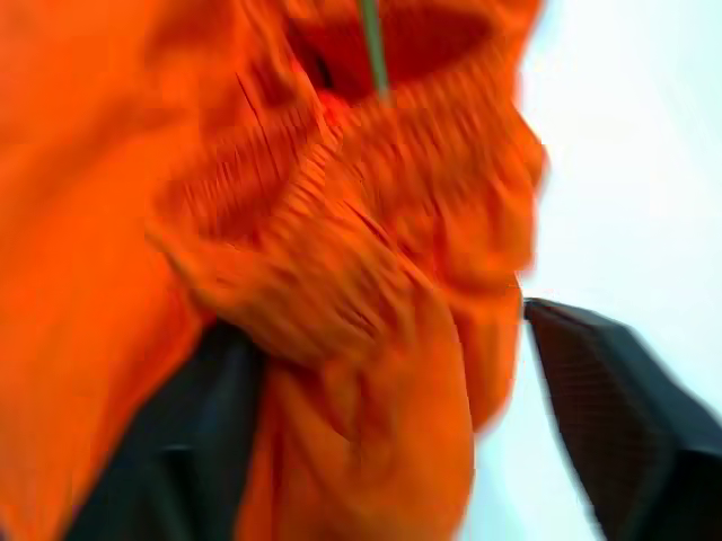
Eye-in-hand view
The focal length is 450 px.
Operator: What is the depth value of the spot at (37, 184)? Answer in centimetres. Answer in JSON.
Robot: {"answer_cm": 12.6}
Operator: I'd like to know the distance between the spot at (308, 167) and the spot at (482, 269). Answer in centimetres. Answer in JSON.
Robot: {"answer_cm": 4.1}
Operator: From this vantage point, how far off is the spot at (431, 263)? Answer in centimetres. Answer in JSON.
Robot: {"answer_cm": 9.0}
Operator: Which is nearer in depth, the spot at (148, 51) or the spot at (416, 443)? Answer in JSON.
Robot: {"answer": "spot at (416, 443)"}
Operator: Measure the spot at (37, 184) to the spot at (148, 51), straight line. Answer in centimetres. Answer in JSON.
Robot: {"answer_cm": 5.4}
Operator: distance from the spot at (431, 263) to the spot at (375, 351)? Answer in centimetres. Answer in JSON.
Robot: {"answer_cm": 2.3}
